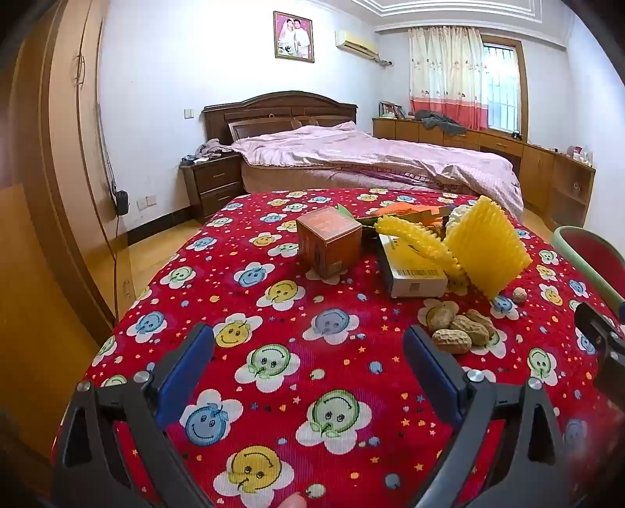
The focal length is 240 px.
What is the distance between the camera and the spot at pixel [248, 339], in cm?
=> About 16.3 cm.
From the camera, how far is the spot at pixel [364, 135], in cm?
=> I'd estimate 243.3 cm.
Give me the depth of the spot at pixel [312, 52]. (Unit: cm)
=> About 206.5 cm from the camera.
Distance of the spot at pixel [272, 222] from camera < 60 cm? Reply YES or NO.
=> YES
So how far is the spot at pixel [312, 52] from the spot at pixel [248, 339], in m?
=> Just about 3.138 m.
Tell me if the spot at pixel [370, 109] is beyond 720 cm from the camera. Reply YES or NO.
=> NO
